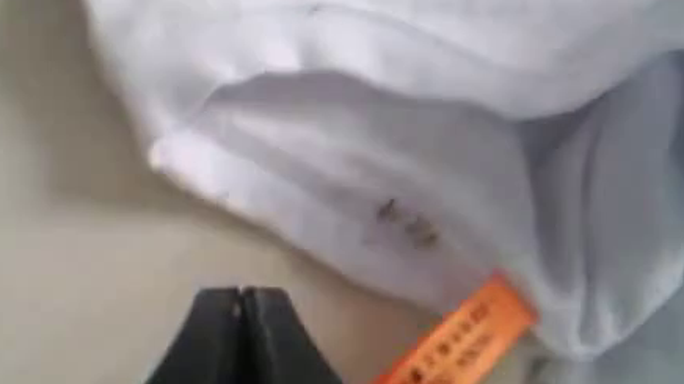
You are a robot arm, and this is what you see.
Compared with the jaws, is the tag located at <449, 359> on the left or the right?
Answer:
right
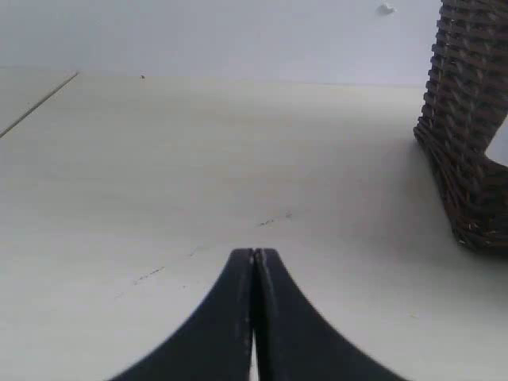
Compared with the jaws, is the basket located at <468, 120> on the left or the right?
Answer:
right
